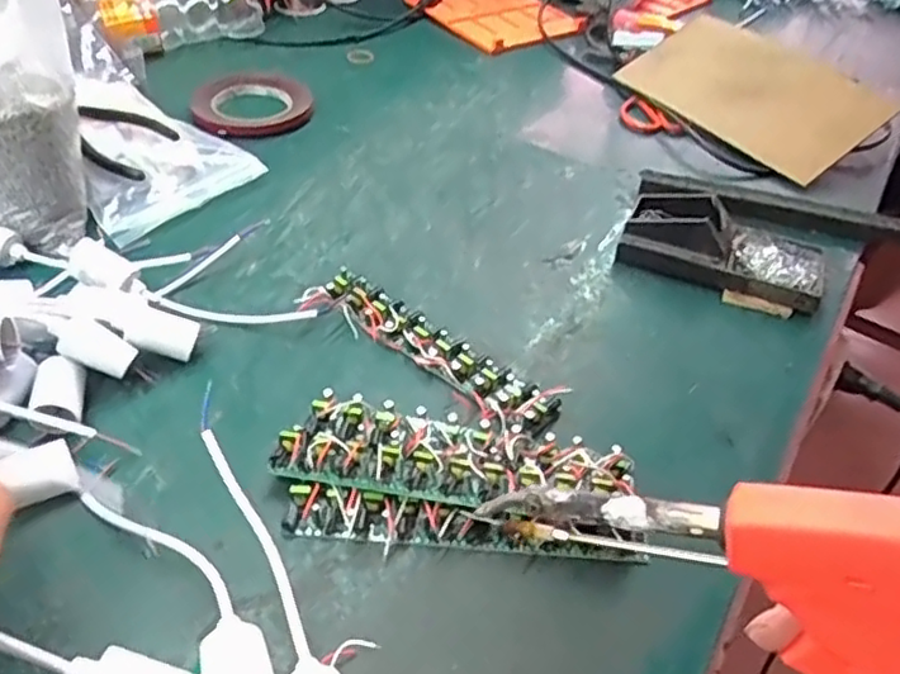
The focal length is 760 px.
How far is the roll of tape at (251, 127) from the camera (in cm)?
79.9
